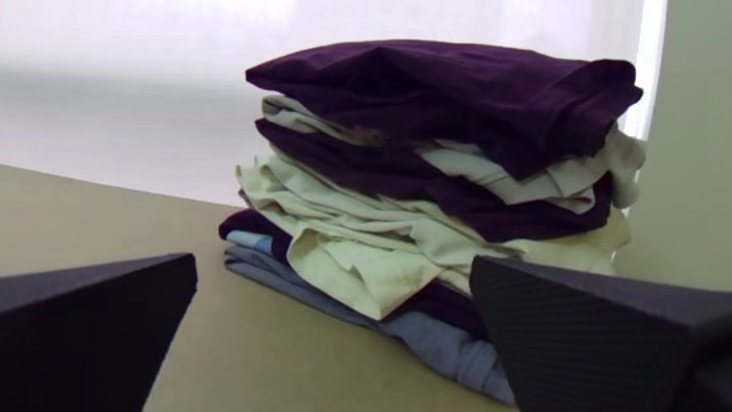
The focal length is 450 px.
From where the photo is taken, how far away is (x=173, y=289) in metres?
0.09

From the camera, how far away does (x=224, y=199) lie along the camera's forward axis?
607 millimetres

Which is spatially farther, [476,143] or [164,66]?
[164,66]

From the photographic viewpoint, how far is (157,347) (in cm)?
8.6

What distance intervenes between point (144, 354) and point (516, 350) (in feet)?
0.25

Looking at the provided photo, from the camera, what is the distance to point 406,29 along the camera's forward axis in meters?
0.57

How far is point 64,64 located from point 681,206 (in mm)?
983

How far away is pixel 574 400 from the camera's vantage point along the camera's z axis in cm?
6.8

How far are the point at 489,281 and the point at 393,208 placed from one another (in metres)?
0.24

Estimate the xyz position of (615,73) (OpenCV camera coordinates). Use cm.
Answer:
(17.7, -8.7, 26.9)

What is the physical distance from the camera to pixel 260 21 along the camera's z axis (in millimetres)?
547

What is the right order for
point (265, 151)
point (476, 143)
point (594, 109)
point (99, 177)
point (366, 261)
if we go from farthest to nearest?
point (99, 177)
point (265, 151)
point (366, 261)
point (476, 143)
point (594, 109)

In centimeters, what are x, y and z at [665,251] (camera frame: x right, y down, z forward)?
(49.3, 8.9, 61.6)

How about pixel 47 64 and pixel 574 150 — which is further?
pixel 47 64

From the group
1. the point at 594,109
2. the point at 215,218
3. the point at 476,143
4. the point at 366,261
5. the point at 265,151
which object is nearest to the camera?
the point at 594,109

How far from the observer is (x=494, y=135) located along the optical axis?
28.2cm

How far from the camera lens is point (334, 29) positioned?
0.56 m

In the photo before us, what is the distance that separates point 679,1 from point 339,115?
642 mm

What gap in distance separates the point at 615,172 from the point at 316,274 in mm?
240

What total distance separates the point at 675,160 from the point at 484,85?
54.3cm

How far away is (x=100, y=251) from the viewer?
0.38m

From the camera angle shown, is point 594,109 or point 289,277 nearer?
point 594,109

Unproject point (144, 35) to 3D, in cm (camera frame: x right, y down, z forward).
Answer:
(-30.8, -23.2, 53.5)
